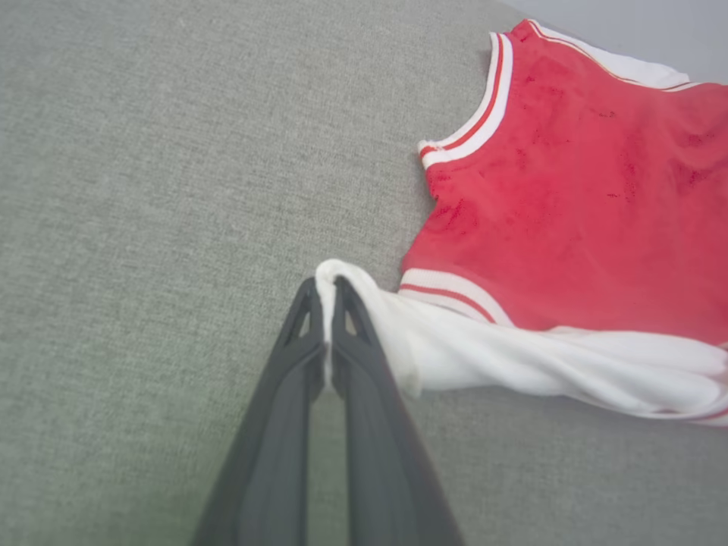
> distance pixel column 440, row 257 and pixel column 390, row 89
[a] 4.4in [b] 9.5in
[a]
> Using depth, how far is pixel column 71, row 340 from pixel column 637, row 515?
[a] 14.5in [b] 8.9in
[b]
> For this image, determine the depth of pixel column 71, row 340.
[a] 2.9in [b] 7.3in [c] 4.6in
[c]
